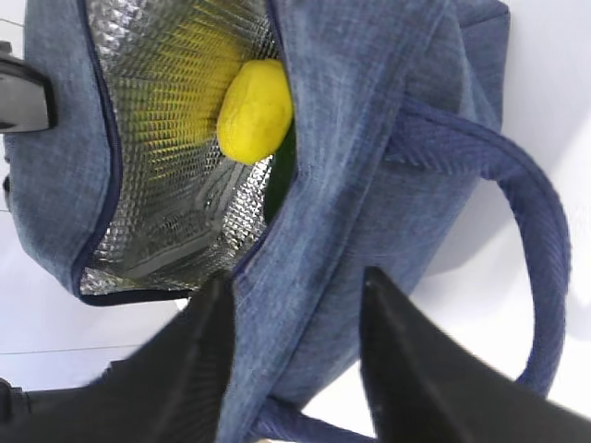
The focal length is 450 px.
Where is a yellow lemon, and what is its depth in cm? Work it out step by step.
Location: (255, 111)
Edge pixels: (241, 163), (273, 59)
Apparent span = sqrt((273 - 241)**2 + (163 - 59)**2) = 109 px
Physical span ~ 7.0 cm
Depth = focal length * physical span / apparent span = 450 * 7.0 / 109 = 28.9 cm
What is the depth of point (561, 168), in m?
0.225
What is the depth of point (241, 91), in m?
0.286
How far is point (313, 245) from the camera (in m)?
0.137
